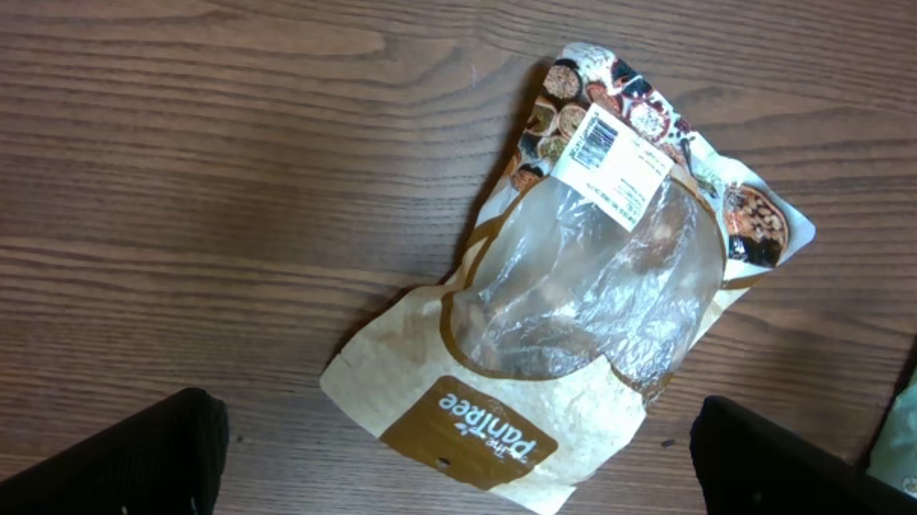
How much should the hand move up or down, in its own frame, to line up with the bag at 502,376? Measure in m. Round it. Down: 0.08 m
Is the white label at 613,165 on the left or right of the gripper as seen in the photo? Right
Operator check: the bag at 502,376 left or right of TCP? Right
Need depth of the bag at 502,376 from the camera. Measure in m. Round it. Approximately 0.22 m
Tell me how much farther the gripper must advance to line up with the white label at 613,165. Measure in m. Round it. Approximately 0.14 m
